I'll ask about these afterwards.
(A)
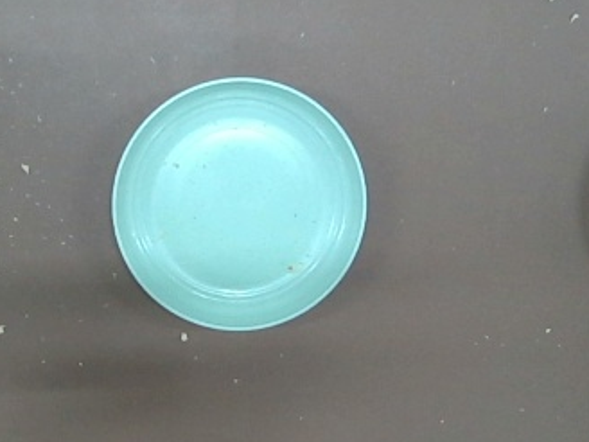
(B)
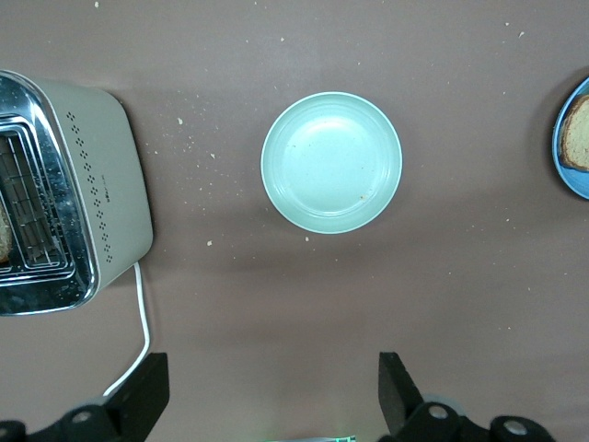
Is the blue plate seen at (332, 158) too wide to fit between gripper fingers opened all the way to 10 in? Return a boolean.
false
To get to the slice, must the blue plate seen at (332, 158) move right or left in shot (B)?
right
